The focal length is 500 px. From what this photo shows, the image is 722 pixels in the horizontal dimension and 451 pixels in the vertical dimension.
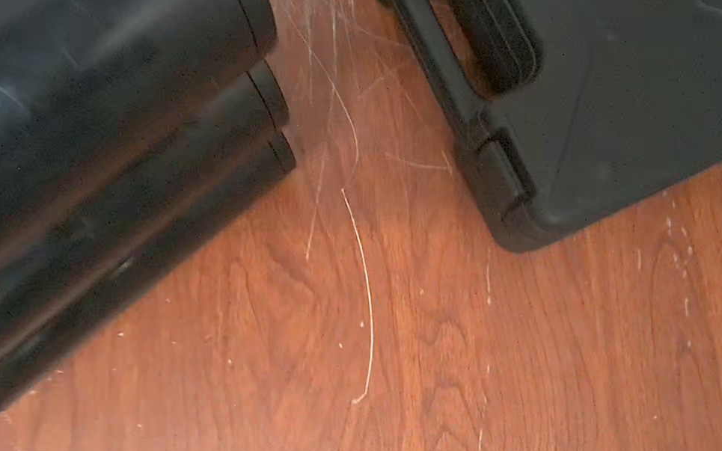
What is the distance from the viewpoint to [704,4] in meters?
0.268

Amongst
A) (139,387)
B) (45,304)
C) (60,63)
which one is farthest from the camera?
(139,387)

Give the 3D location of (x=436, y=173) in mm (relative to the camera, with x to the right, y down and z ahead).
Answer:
(44, -29, 304)

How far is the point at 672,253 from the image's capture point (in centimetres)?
30.8

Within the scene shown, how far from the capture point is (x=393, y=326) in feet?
0.934

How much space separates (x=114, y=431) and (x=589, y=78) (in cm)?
29.9

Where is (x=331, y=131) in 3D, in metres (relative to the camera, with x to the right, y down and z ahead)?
(-0.019, -0.052, 0.304)

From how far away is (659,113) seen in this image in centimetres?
25.3

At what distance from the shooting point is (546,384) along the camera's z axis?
0.285 metres

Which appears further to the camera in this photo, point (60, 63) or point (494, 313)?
point (494, 313)

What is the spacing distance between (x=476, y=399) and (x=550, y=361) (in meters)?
0.047

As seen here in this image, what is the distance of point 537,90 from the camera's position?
0.250 metres

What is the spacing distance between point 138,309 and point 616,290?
275mm

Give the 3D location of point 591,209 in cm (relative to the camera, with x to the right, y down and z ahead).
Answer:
(10.7, -0.7, 24.1)

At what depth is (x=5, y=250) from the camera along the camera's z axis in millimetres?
134

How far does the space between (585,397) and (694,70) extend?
0.550 ft

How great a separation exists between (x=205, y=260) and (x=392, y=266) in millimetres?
107

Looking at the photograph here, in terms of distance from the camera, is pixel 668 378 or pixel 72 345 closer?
pixel 72 345

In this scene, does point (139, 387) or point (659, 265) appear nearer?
point (139, 387)

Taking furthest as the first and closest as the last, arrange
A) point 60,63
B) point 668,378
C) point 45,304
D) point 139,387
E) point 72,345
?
point 668,378 > point 139,387 > point 72,345 > point 45,304 > point 60,63

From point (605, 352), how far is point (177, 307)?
24.4cm

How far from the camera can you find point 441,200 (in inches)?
11.84

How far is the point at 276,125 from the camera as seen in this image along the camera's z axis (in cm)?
20.8
